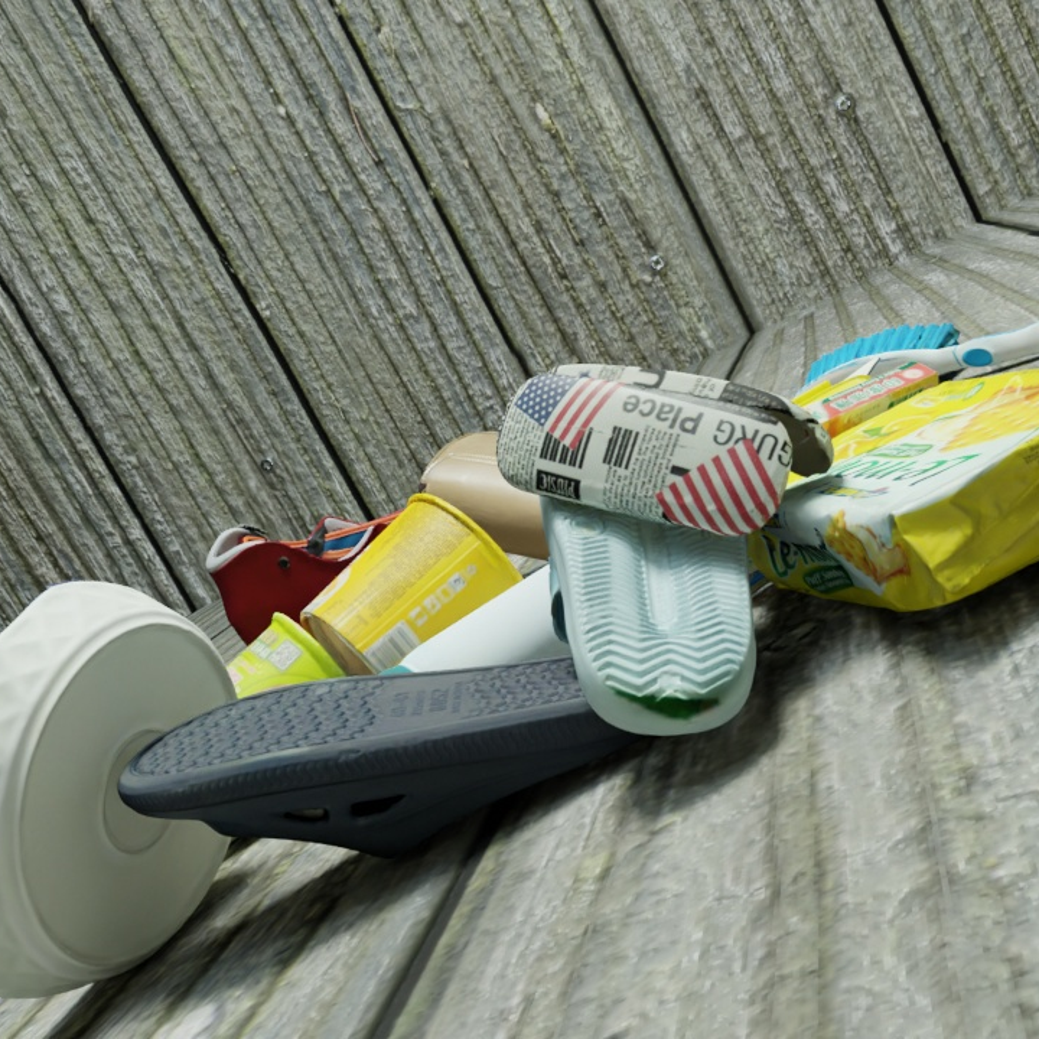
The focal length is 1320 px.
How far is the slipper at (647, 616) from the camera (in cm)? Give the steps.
Edge pixels: (645, 520), (645, 735)
Actual size parallel to the image plane: about 10.5 cm
Apparent size = 735 - 520 = 215 px
Depth = focal length * actual size / apparent size = 1320 * 10.5 / 215 = 64.5 cm
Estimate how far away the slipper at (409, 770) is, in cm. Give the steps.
Edge pixels: (119, 783), (635, 740)
Actual size parallel to the image plane: about 25.1 cm
Apparent size = sqrt((635 - 119)^2 + (783 - 740)^2) = 518 px
Depth = focal length * actual size / apparent size = 1320 * 25.1 / 518 = 64.0 cm
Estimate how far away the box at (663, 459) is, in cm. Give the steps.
Edge pixels: (507, 404), (827, 470)
Actual size parallel to the image plane: about 16.0 cm
Apparent size = sqrt((827 - 507)^2 + (470 - 404)^2) = 327 px
Depth = focal length * actual size / apparent size = 1320 * 16.0 / 327 = 64.6 cm
